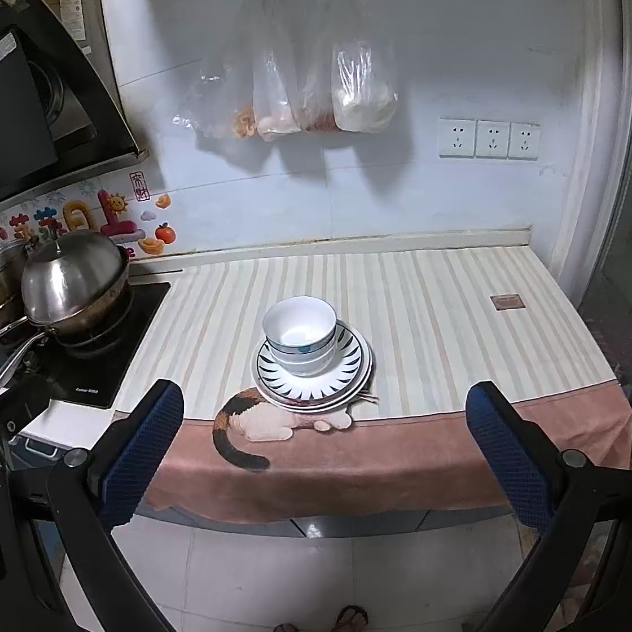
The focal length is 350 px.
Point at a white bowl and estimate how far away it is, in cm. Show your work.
Pixel: (298, 324)
Edges: (262, 320), (334, 330)
Apparent size = sqrt((334 - 262)^2 + (330 - 320)^2) = 73 px
Physical size ≈ 12.4 cm
Depth = focal length * physical size / apparent size = 350 * 12.4 / 73 = 59.5 cm
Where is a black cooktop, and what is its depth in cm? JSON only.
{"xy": [92, 380], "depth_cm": 64.0}
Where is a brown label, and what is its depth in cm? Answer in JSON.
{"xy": [502, 301], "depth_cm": 74.6}
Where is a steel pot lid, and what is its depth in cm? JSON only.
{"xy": [70, 271], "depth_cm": 61.8}
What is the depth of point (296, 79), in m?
0.608
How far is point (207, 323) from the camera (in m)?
0.768
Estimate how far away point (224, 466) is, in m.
0.503
